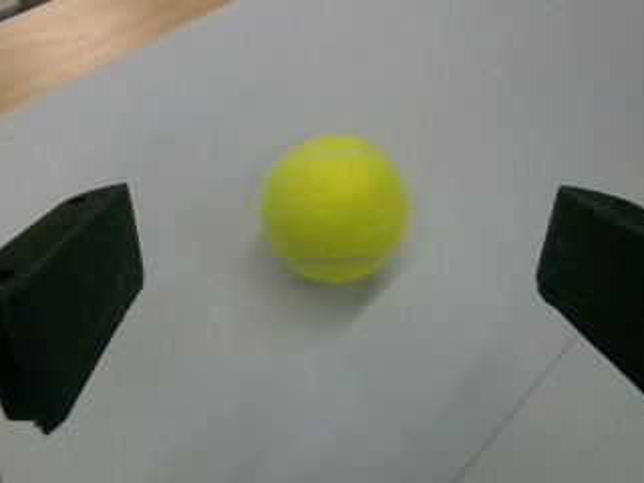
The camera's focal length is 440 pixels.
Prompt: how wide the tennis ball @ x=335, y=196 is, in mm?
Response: 62

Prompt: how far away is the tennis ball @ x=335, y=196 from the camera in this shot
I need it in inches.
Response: 6.7

